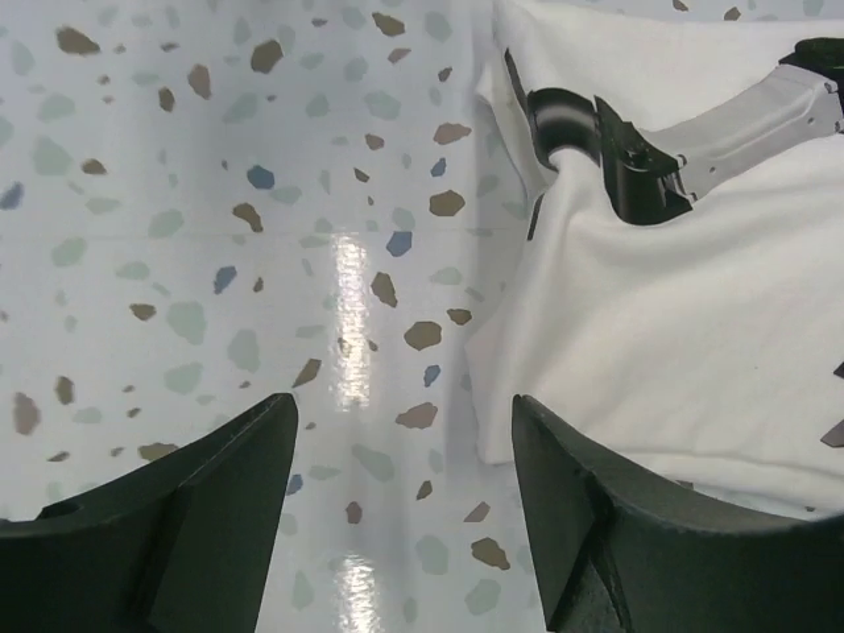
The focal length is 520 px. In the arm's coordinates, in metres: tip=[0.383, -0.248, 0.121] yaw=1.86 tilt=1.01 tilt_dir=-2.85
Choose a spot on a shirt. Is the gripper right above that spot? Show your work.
Shirt: pixel (686, 330)
Spot straight below the gripper: (409, 406)
Gap right in the image ≈ 0.128 m
Gap up in the image ≈ 0.035 m
Image right, in the arm's axes = (cos(yaw), sin(yaw)) = (cos(1.86), sin(1.86)) = (-0.285, 0.958)
Image up, in the arm's axes = (-sin(yaw), cos(yaw)) = (-0.958, -0.285)
Move = gap right · image right + gap up · image up = 0.128 · (-0.285, 0.958) + 0.035 · (-0.958, -0.285) = (-0.070, 0.113) m
New position = tip + move = (0.383, -0.248) + (-0.070, 0.113) = (0.313, -0.135) m
Length of the move = √((-0.070)² + 0.113²) = 0.133 m
Lined up (within 0.02 m)? 0.133 ≥ 0.02, so no
